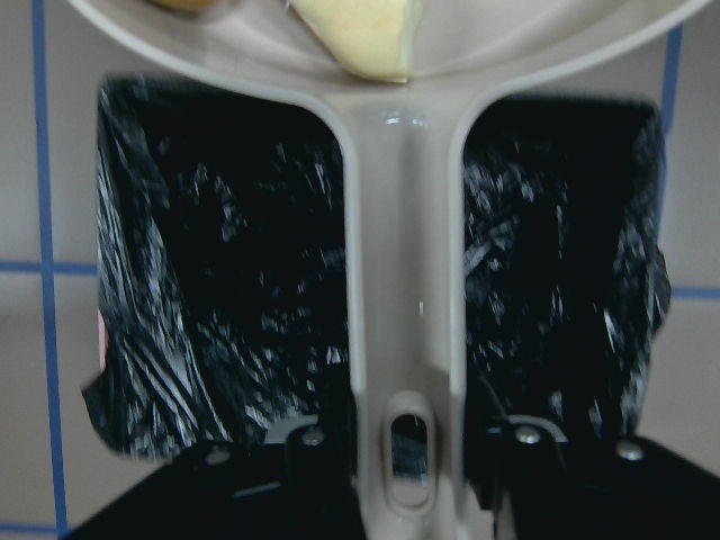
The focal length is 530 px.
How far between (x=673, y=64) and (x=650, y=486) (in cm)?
39.2

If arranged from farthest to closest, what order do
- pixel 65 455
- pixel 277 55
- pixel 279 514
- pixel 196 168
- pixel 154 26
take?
1. pixel 65 455
2. pixel 196 168
3. pixel 277 55
4. pixel 154 26
5. pixel 279 514

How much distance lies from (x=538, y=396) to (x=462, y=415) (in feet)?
0.735

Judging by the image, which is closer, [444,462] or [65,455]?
[444,462]

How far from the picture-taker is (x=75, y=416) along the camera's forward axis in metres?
0.431

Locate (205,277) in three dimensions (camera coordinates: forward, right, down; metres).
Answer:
(0.315, -0.098, 0.005)

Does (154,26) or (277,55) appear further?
(277,55)

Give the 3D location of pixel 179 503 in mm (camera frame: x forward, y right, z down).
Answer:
(92, -33, 41)

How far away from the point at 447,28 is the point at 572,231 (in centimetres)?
17.8

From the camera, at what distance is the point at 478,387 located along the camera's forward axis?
5.40 inches

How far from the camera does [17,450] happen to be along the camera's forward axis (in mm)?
436

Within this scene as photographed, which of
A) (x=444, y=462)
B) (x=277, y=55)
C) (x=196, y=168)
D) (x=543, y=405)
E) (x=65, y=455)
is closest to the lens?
(x=444, y=462)

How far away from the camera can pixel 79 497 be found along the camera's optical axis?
1.444 ft

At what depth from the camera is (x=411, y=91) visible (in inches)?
5.94

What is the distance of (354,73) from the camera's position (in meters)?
0.185

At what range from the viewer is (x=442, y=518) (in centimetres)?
14.8

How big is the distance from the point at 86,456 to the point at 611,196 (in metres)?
0.445

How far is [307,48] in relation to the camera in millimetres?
187

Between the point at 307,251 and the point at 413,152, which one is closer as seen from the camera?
the point at 413,152

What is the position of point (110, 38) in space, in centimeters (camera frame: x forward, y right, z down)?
(40.0, -19.7, -17.6)

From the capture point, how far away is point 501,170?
318mm

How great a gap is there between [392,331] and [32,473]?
0.433 metres

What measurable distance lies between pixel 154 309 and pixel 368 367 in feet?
0.674
